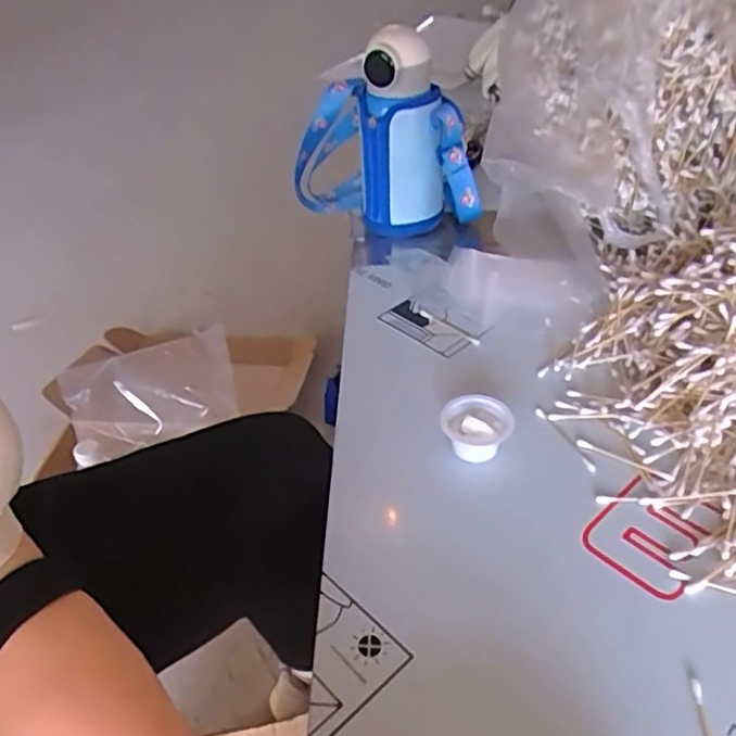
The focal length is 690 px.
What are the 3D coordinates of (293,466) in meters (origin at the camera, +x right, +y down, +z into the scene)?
(-0.066, 0.087, 0.614)

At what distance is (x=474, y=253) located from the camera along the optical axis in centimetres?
71.6

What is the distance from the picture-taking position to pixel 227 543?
660 mm

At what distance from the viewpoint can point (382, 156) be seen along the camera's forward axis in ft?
2.422

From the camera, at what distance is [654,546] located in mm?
459

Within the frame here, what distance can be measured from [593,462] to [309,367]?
82.5cm

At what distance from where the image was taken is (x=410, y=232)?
2.580 feet

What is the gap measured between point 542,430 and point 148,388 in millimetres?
736

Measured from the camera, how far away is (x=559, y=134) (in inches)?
29.18

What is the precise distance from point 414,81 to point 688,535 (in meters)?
0.519

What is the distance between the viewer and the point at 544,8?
30.88 inches

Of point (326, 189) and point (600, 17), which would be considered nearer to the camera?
point (600, 17)

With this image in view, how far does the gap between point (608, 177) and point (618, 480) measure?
330 millimetres

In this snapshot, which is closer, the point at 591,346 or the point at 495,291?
the point at 591,346

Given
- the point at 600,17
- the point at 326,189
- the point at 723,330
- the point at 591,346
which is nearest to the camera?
the point at 723,330

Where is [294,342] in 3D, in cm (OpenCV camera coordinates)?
(-14.4, -5.0, 135.4)

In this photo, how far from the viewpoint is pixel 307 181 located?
0.878 metres

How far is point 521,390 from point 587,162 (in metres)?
0.269

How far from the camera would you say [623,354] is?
59.7 centimetres

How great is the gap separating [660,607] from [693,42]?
20.29 inches

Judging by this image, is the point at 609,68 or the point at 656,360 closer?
the point at 656,360

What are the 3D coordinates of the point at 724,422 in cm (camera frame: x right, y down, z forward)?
(26.6, 4.1, 51.5)

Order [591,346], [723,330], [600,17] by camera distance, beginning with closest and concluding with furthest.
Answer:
[723,330], [591,346], [600,17]
